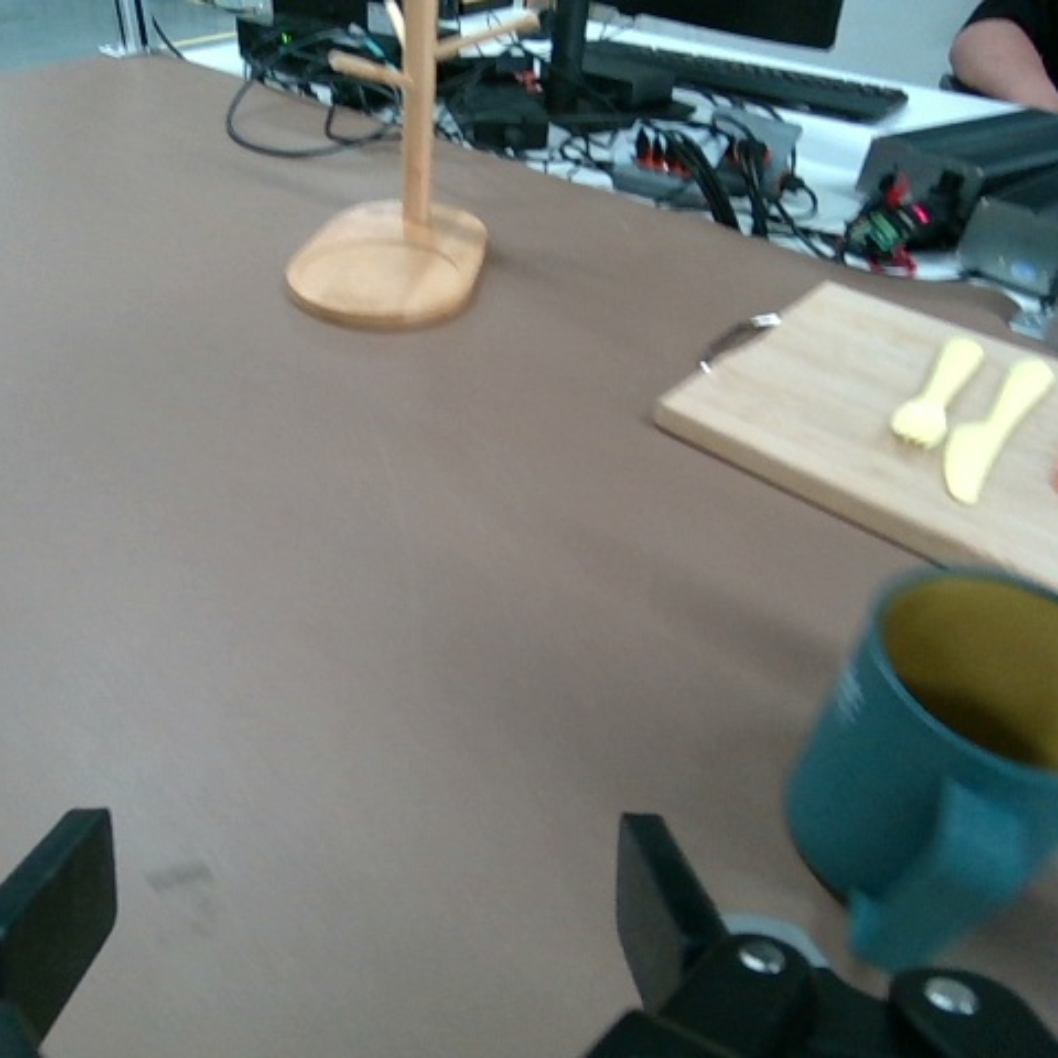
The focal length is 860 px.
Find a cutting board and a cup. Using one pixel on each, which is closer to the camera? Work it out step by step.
Cutting board: pixel (796, 406), depth ~ 49.9 cm
Cup: pixel (957, 759), depth ~ 22.9 cm
Depths: 22.9 < 49.9
Closer to the camera: cup
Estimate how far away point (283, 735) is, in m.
0.34
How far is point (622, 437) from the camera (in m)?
0.50
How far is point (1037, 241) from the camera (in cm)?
66.7
